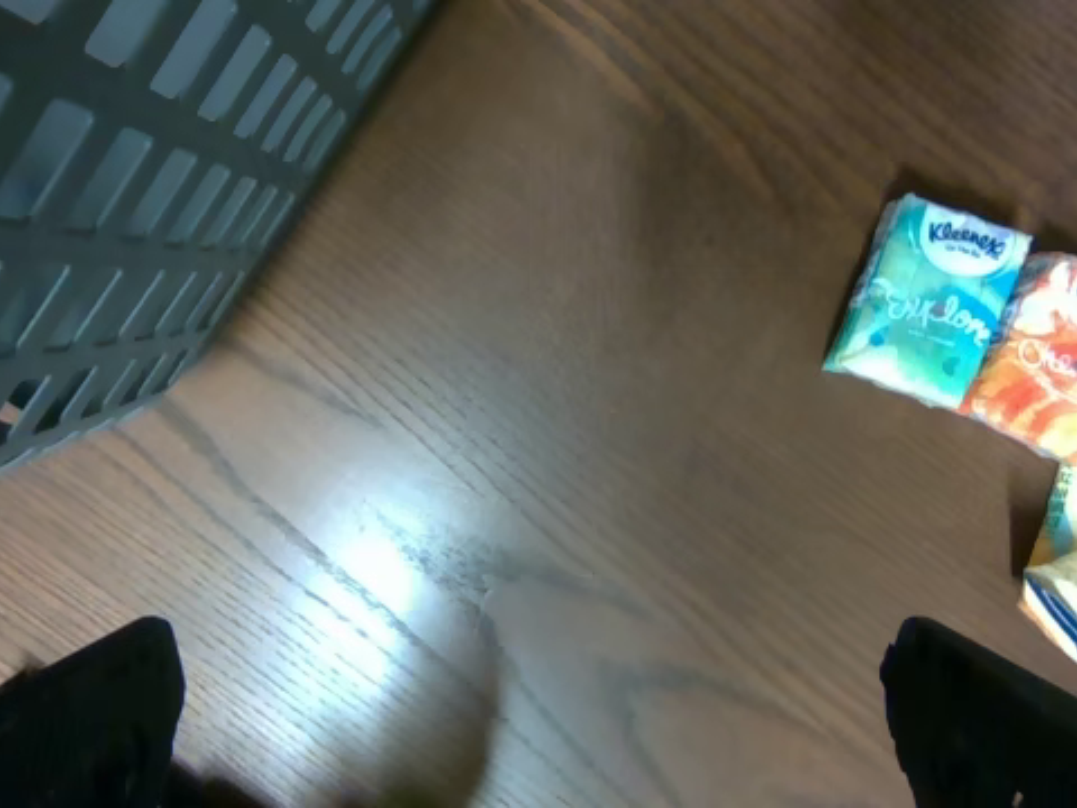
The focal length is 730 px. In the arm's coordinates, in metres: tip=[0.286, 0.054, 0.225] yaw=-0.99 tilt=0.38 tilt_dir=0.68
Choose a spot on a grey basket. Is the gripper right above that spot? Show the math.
Grey basket: at (68, 149)
Where the gripper would land: (541, 441)
Error right in the picture ≈ -0.098 m
Error up in the picture ≈ 0.081 m
Picture right, in the arm's axes = (cos(yaw), sin(yaw)) = (cos(-0.99), sin(-0.99)) = (0.549, -0.836)
Picture up, in the arm's axes = (-sin(yaw), cos(yaw)) = (0.836, 0.549)
Move = error right · picture right + error up · picture up = -0.098 · (0.549, -0.836) + 0.081 · (0.836, 0.549) = (0.014, 0.126) m
Target = tip + move = (0.286, 0.054) + (0.014, 0.126) = (0.300, 0.180) m
Length of the move = √(0.014² + 0.126²) = 0.127 m
Lined up (within 0.02 m)? 0.127 ≥ 0.02, so no
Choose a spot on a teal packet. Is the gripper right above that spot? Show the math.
Teal packet: at (947, 259)
Where the gripper would land: (541, 441)
Error right in the picture ≈ 0.158 m
Error up in the picture ≈ 0.078 m
Picture right, in the arm's axes = (cos(yaw), sin(yaw)) = (cos(-0.99), sin(-0.99)) = (0.549, -0.836)
Picture up, in the arm's axes = (-sin(yaw), cos(yaw)) = (0.836, 0.549)
Move = error right · picture right + error up · picture up = 0.158 · (0.549, -0.836) + 0.078 · (0.836, 0.549) = (0.152, -0.089) m
Target = tip + move = (0.286, 0.054) + (0.152, -0.089) = (0.438, -0.035) m
Length of the move = √(0.152² + (-0.089)²) = 0.176 m
Lined up (within 0.02 m)? 0.176 ≥ 0.02, so no
